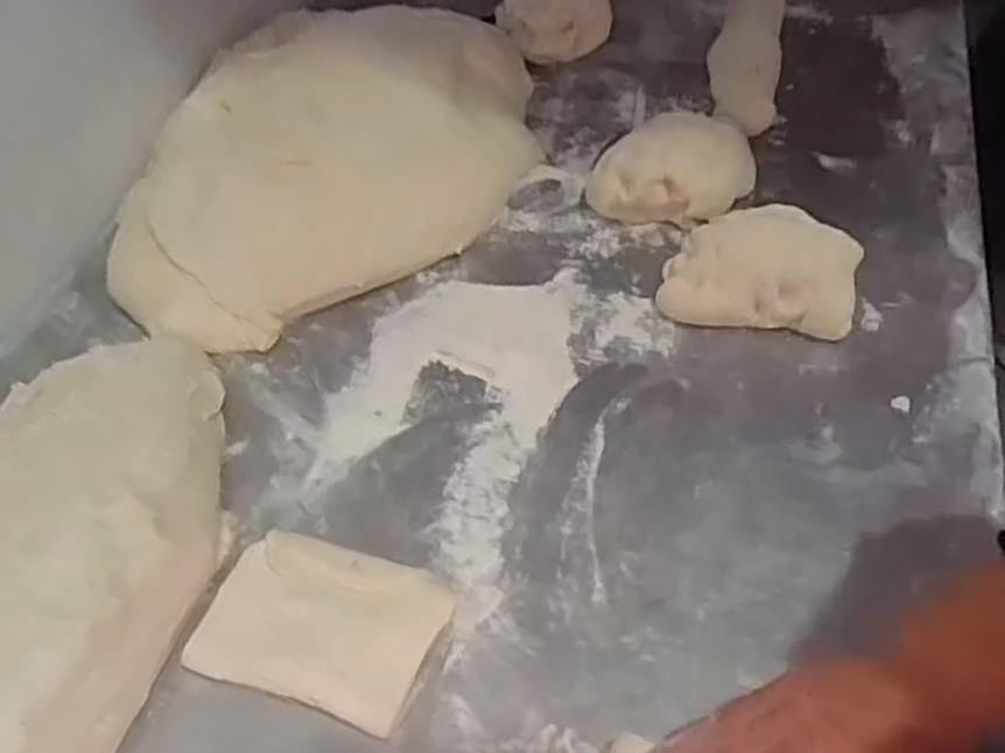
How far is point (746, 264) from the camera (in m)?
0.616
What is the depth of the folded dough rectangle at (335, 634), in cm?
50.3
